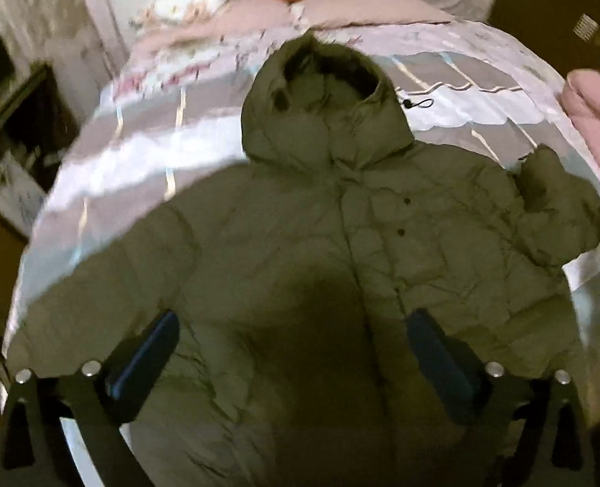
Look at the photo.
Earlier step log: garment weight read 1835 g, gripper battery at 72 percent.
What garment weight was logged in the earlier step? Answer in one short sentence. The logged garment weight was 1835 g.
the olive-green hooded puffer jacket @ (301, 251) further than 24 cm from cam yes
what depth is the bed @ (137, 154) at
Answer in centimeters. Roughly is fine. 49
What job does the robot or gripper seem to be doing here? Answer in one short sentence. It seems to be folding or arranging a jacket laid out on a bed.
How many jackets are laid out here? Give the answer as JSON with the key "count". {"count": 1}
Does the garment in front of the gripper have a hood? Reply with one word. Yes
